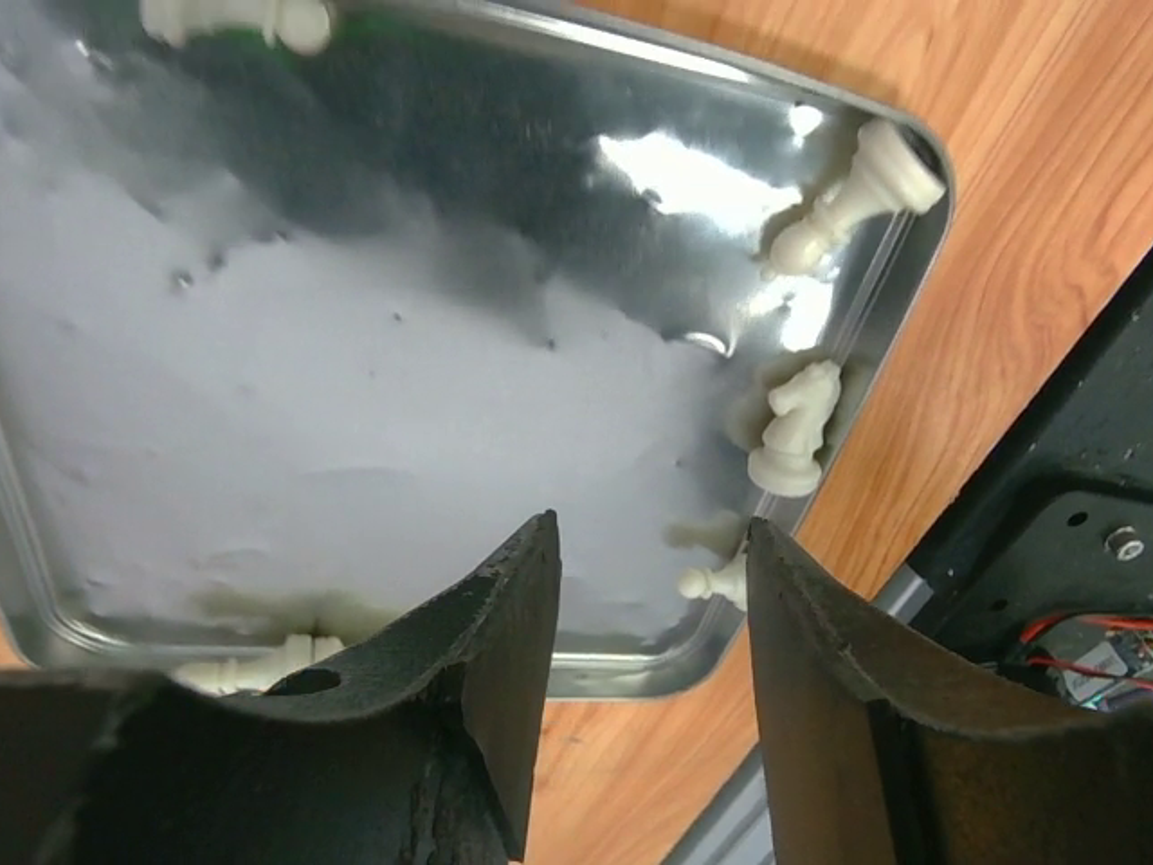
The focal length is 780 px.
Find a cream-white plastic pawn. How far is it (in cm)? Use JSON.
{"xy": [887, 184], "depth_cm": 14.1}
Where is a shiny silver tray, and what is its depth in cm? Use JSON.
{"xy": [335, 307], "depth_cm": 15.5}
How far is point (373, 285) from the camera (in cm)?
15.3
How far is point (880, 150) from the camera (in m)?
0.139
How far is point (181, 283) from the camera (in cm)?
14.7
